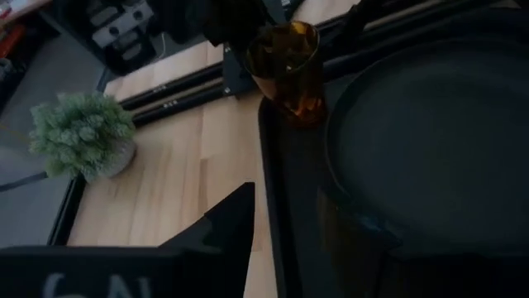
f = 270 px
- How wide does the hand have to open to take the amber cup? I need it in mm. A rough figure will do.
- 80 millimeters.
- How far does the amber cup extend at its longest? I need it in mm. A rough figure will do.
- 115 millimeters.
